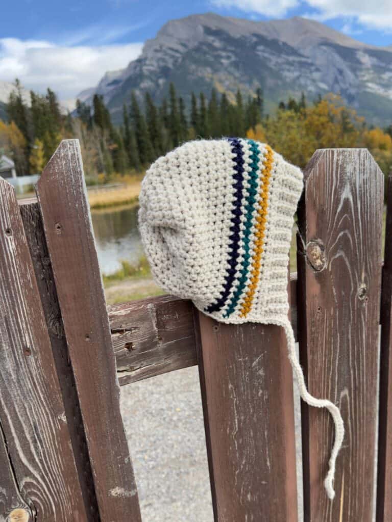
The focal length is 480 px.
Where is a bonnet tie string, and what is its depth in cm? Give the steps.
Location: (317, 404)
Edge pixels: (287, 319), (334, 496)
Size in pixels = sqrt((334 - 287)**2 + (496 - 319)**2) = 183 px
True size ~ 21.2 cm
Depth = focal length * true size / size in pixels = 480 * 21.2 / 183 = 55.6 cm
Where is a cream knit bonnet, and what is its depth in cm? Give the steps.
Location: (227, 237)
Edge pixels: (186, 143), (332, 498)
Size in pixels = sqrt((332 - 186)**2 + (498 - 143)**2) = 384 px
True size ~ 36.9 cm
Depth = focal length * true size / size in pixels = 480 * 36.9 / 384 = 46.1 cm
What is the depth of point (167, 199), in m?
0.435
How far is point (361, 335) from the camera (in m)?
0.577
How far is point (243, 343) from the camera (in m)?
0.513
